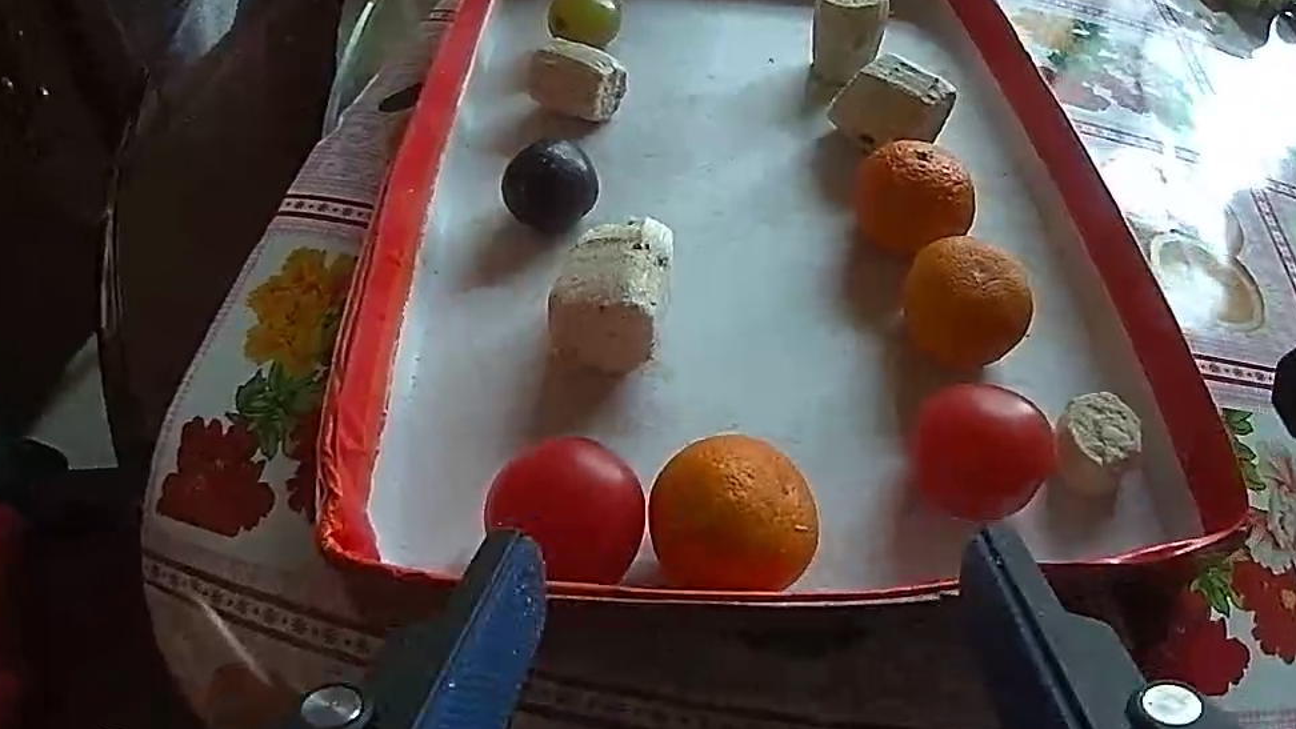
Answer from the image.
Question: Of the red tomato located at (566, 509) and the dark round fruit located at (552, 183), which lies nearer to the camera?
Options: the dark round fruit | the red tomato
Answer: the red tomato

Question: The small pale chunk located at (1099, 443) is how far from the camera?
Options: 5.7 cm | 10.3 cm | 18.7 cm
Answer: 18.7 cm

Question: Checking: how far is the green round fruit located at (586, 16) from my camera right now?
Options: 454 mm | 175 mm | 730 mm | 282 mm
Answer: 282 mm

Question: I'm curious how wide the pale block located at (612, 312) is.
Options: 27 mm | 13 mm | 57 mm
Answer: 27 mm

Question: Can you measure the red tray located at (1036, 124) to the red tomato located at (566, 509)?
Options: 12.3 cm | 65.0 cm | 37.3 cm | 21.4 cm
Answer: 21.4 cm

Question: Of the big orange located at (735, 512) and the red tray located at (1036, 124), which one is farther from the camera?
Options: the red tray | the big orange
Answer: the red tray

